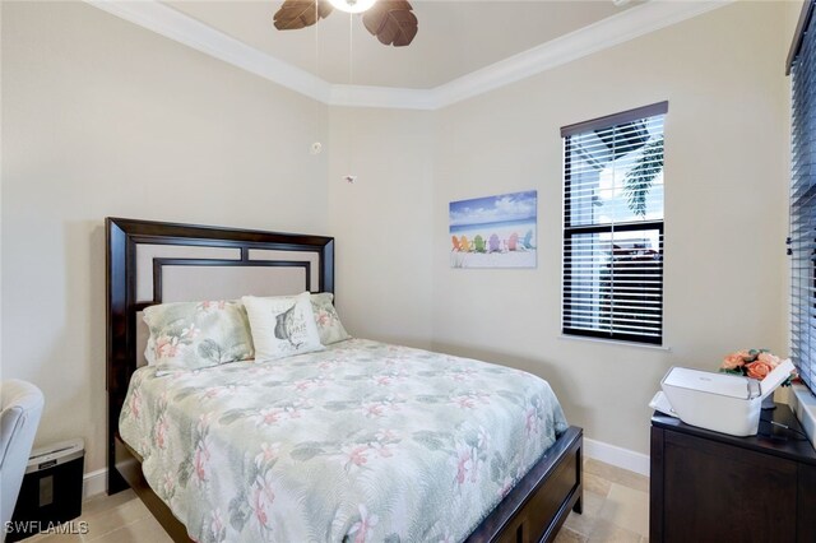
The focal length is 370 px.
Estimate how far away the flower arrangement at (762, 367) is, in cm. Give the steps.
Edges: (724, 358), (799, 375)
True span ≈ 33.0 cm
Span in the image = √((799 - 724)² + (375 - 358)²) = 77 px
Depth = focal length × true span / span in the image = 370 × 33.0 / 77 = 158.6 cm
